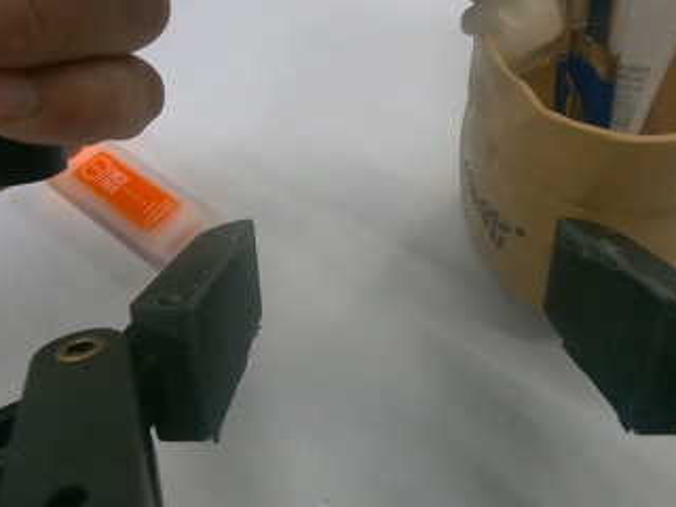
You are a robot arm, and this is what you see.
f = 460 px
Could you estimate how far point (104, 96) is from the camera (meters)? 0.109 meters
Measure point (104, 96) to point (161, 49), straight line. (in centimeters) 24.0 centimeters
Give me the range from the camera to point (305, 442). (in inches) 5.4 inches
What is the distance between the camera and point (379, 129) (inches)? 8.5 inches
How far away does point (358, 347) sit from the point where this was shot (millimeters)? 152 millimeters
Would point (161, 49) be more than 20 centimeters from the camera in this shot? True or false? true
